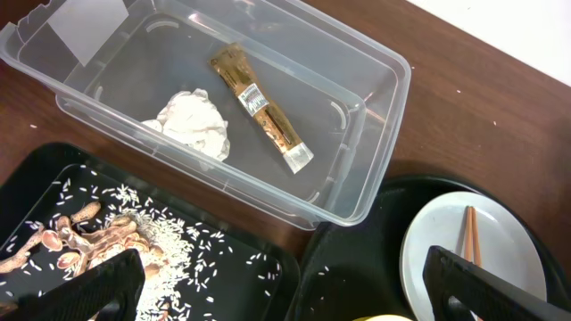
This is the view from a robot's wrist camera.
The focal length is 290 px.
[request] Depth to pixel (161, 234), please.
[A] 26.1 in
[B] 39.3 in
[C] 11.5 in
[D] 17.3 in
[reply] [C]
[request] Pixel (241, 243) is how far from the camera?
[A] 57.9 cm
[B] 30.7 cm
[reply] [B]
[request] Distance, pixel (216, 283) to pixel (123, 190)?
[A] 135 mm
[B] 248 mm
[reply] [A]
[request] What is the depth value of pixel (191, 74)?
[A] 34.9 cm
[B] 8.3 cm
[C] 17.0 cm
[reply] [A]
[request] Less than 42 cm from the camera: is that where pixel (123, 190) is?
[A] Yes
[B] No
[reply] [A]
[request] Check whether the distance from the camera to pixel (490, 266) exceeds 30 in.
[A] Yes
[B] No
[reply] [B]
